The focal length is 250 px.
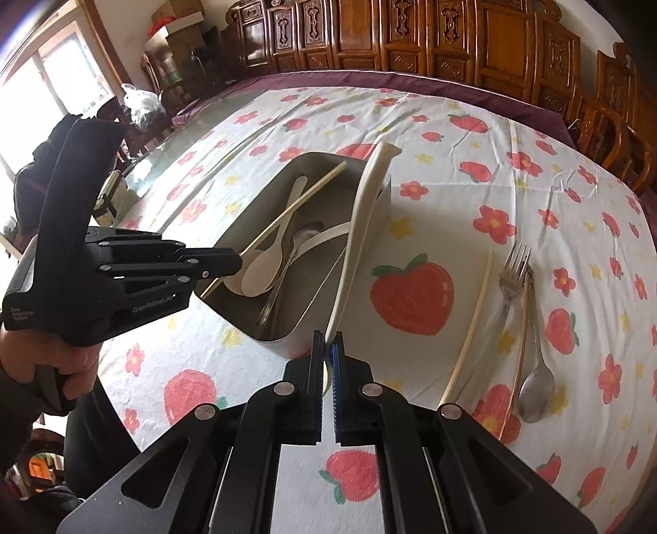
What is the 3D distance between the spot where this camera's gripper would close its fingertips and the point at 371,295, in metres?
0.112

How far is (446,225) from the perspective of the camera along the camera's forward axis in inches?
10.02

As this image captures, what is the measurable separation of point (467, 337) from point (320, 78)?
3.971 ft

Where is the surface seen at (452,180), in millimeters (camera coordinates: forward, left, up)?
(286, -164, 126)

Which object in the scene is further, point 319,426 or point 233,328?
point 233,328

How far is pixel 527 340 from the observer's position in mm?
176

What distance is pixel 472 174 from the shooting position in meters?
0.287

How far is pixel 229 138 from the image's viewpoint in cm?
47.6

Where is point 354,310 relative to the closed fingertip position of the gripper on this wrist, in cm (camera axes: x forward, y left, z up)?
(9.8, -2.4, 0.6)

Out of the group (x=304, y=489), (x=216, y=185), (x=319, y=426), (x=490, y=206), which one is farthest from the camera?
(x=216, y=185)

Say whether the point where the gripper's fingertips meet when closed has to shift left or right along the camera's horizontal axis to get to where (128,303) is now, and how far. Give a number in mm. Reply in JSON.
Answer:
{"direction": "left", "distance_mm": 96}

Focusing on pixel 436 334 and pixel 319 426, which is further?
pixel 436 334

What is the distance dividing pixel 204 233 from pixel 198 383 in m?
0.204

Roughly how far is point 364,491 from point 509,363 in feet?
0.536

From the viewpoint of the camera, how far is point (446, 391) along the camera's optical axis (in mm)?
175

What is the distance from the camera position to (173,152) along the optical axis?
1.785 feet

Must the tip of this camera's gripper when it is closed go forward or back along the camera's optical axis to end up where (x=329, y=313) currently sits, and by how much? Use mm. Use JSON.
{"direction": "forward", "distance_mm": 81}

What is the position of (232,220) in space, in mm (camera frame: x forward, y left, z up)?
(322, 129, 77)

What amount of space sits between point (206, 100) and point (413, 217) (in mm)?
1567

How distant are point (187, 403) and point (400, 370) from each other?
21.1cm

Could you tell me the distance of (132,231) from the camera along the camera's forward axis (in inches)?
6.18

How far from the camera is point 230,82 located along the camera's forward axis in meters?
1.261

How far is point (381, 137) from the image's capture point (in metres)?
0.359

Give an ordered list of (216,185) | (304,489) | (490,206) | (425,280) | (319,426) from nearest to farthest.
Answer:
(319,426) < (304,489) < (425,280) < (490,206) < (216,185)

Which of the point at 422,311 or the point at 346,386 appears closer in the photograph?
the point at 346,386

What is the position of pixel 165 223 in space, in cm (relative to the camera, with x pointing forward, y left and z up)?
(36.3, 27.7, 9.2)

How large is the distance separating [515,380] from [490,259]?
12.5 cm
